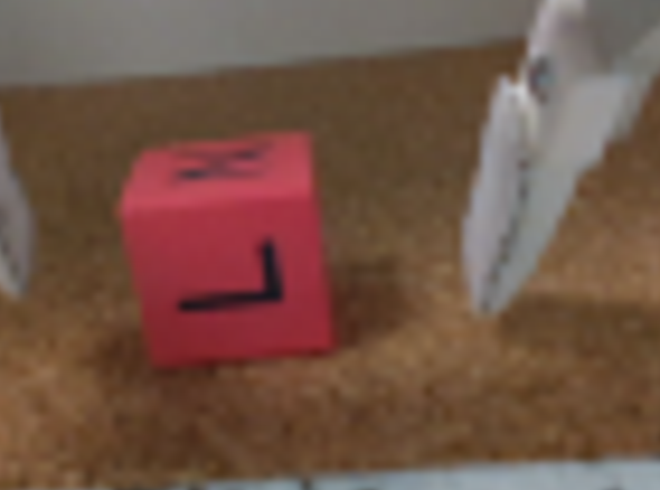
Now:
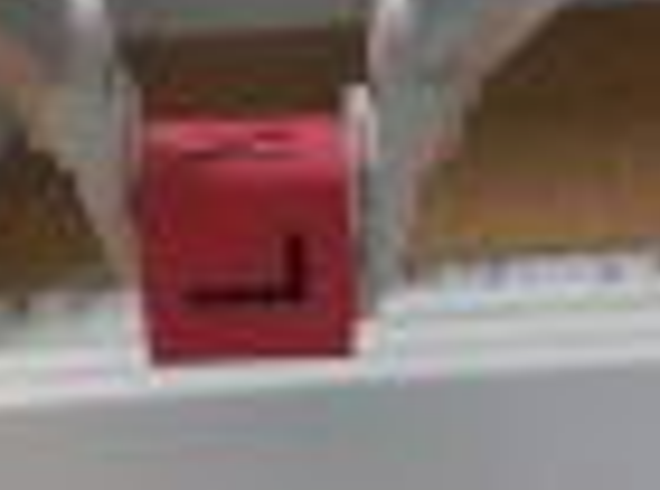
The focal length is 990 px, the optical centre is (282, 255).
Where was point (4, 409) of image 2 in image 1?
out of view
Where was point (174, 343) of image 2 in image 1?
moved
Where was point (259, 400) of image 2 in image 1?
out of view
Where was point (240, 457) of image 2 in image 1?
out of view
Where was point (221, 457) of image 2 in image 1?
out of view
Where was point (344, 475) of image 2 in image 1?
out of view
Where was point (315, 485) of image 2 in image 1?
out of view
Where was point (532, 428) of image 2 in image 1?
out of view
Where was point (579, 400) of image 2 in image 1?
out of view
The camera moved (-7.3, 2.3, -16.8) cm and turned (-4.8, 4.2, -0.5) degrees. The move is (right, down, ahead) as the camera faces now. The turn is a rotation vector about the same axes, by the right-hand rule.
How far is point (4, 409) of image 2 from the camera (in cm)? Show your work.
Match in image 1: out of view, so can't triangulate
Depth ≈ 29.0 cm
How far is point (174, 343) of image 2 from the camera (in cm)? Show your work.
Match in image 1: it moved, so can't triangulate
Depth ≈ 17.3 cm
